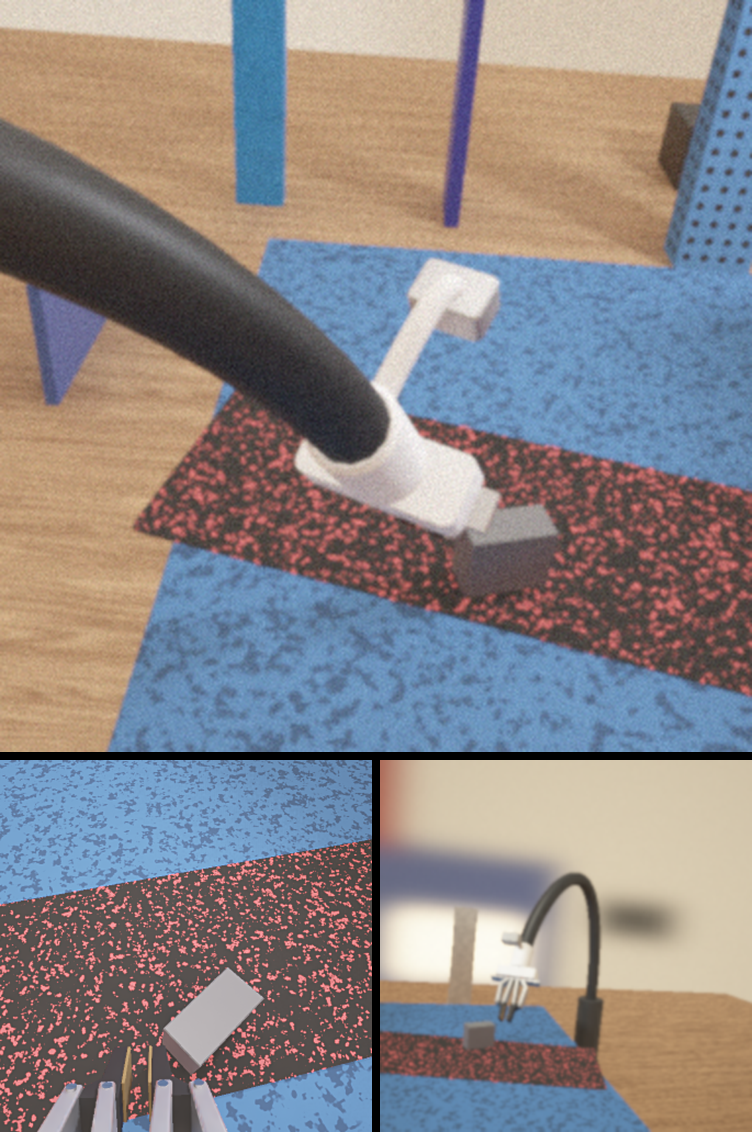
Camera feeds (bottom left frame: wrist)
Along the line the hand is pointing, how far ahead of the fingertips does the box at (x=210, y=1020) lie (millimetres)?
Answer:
20 millimetres
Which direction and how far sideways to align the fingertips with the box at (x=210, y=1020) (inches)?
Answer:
Right: 1.7 inches
